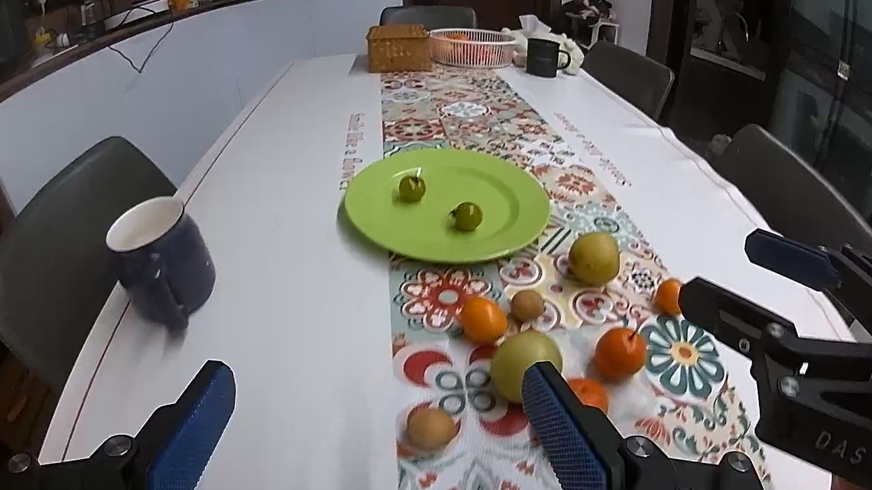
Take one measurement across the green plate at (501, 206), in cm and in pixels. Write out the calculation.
True size ≈ 21.7 cm
Edges: (344, 194), (550, 217)
Apparent size = sqrt((550 - 344)^2 + (217 - 194)^2) = 207 px
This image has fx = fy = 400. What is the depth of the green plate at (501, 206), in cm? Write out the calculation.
Depth = focal length * true size / apparent size = 400 * 21.7 / 207 = 41.9 cm
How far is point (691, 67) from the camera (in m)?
1.38
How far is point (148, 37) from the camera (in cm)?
100.8
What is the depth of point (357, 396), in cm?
26.1
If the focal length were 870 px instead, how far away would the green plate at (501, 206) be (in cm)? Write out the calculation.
Depth = focal length * true size / apparent size = 870 * 21.7 / 207 = 91.2 cm
